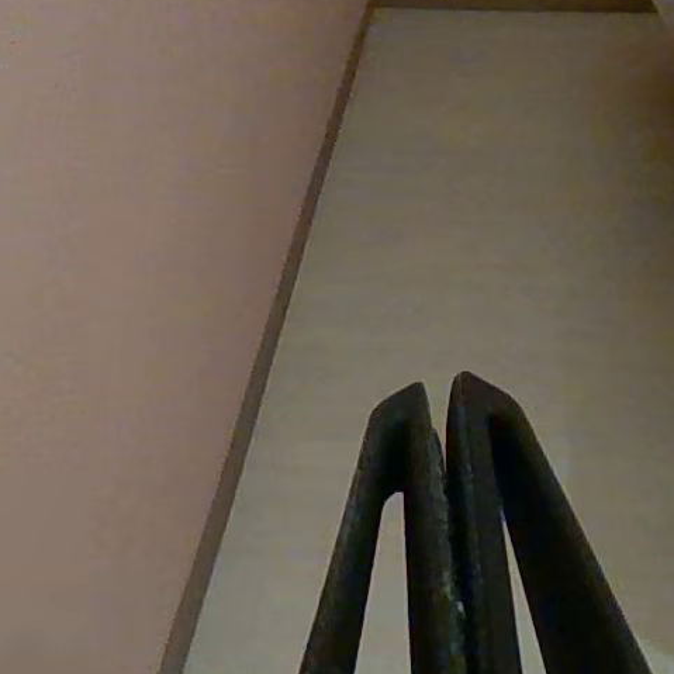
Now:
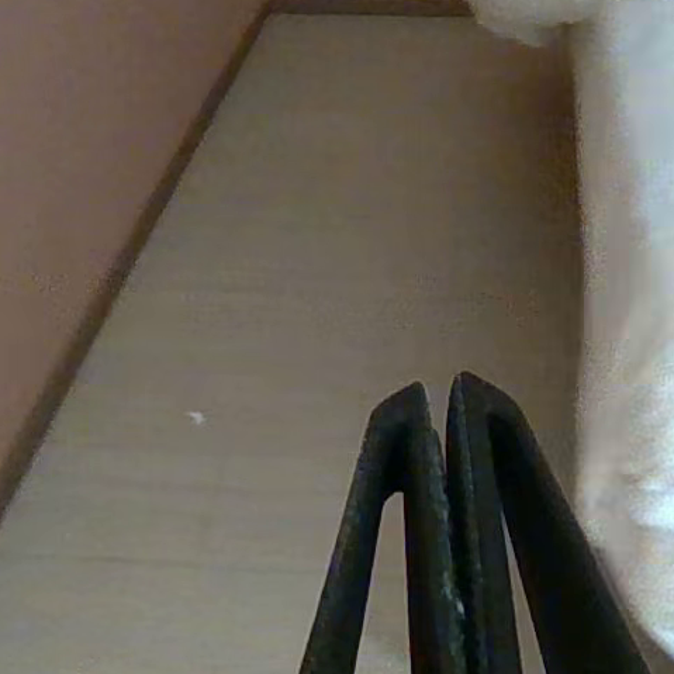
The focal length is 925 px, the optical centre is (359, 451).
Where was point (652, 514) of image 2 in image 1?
out of view
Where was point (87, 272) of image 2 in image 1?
[274, 265]
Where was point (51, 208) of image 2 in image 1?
[258, 200]
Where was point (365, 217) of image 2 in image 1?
[525, 212]
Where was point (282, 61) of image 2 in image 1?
[402, 54]
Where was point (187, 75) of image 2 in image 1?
[332, 67]
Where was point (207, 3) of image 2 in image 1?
out of view
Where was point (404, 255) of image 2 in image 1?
[574, 250]
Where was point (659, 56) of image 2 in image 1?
out of view
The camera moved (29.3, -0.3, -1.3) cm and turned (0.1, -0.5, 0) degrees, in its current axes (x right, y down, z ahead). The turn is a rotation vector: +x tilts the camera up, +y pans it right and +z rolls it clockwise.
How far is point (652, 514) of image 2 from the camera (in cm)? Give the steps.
Same point in image 1: out of view, so can't triangulate
Depth ≈ 55.3 cm
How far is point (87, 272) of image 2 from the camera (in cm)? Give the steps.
Same point in image 1: (274, 265)
Lens distortion: small
Without the rotation = (274, 265) rotated by (-0.1, 0.5, 0) degrees = (282, 267)
Parallax in x = 282 − 87 = 195 px
Pixels from centre = 282 − 359 = -77 px
Depth = (focal length × move right − pixels from centre × move ahead) ÷ parallax = (925 × 29.3 − (-77) × (-1.3)) ÷ 195 = (27102.5 − 100.1) ÷ 195 = 27002.4 ÷ 195 = 138.5 cm
